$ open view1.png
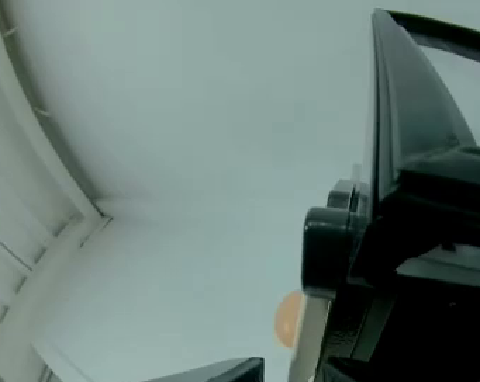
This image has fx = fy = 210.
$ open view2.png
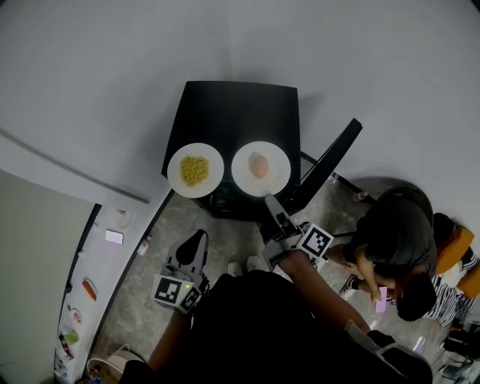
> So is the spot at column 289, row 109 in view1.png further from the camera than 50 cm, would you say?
Yes.
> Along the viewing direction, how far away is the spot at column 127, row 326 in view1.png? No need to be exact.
88 cm.
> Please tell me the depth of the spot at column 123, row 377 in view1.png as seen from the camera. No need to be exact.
68 cm.
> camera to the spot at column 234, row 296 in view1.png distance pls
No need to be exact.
84 cm.
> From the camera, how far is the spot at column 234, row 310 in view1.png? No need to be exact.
79 cm.
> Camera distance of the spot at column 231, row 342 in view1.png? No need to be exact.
69 cm.
